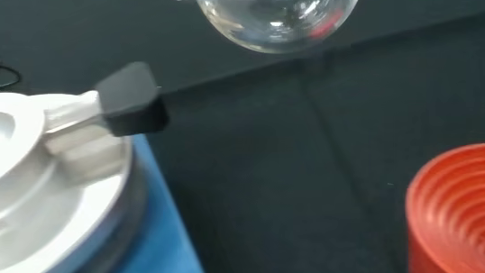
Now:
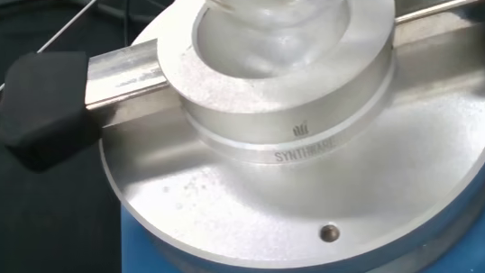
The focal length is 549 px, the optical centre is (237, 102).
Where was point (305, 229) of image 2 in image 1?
out of view
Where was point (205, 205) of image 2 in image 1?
out of view
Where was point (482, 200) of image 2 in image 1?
[121, 249]
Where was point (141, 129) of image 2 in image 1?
out of view
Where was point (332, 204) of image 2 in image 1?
[1, 263]
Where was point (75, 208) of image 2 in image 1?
out of view
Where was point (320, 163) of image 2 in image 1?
[0, 238]
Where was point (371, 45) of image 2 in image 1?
[23, 153]
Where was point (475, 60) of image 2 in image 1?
[113, 157]
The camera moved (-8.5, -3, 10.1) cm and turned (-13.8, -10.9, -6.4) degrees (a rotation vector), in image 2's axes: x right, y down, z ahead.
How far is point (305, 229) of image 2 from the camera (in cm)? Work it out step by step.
In image 1: out of view, so can't triangulate
Depth ≈ 15.9 cm
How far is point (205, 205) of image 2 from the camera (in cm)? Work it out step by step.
In image 1: out of view, so can't triangulate
Depth ≈ 17.2 cm
